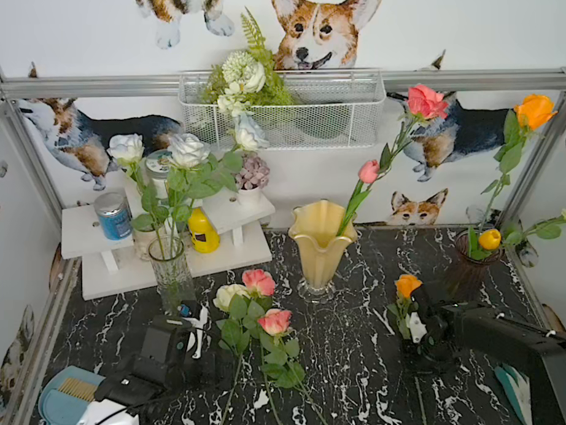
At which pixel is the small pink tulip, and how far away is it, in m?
(367, 172), 0.887 m
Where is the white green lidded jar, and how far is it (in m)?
(157, 162), 0.919 m
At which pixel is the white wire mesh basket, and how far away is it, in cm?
(327, 110), 86.3 cm
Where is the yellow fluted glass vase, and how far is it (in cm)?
(324, 230), 101.7 cm
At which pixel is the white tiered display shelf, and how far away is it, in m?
(223, 229), 1.039 m
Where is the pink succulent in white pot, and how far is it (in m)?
(254, 175), 0.996 m
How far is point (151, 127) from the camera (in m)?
1.044
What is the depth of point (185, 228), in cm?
112.4
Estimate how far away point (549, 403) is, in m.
0.505
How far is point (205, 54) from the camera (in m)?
0.901
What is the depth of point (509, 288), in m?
1.119
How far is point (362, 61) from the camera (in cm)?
94.5
